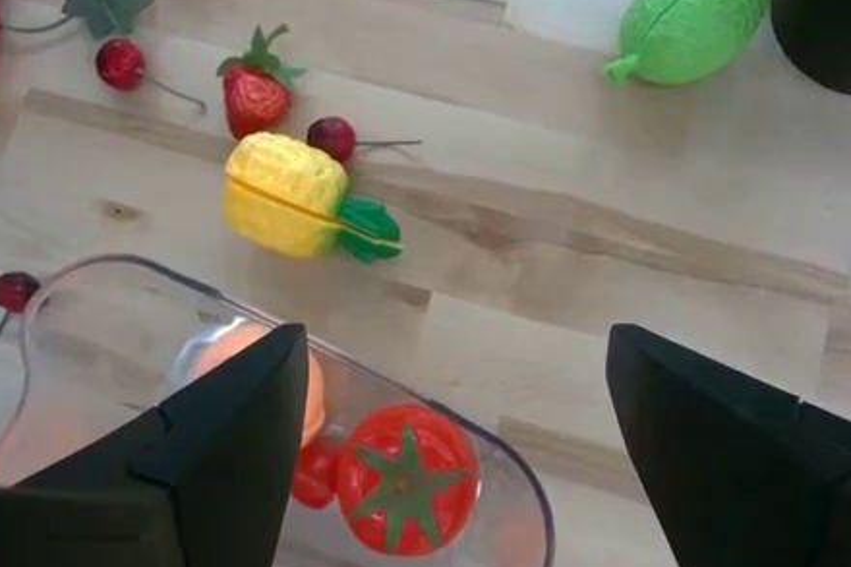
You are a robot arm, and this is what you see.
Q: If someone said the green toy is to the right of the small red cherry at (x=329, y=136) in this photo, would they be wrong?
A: no
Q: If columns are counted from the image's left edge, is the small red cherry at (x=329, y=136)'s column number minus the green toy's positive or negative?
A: negative
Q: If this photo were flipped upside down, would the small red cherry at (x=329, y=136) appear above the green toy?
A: yes
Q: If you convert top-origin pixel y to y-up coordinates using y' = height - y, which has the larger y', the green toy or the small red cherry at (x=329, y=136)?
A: the green toy
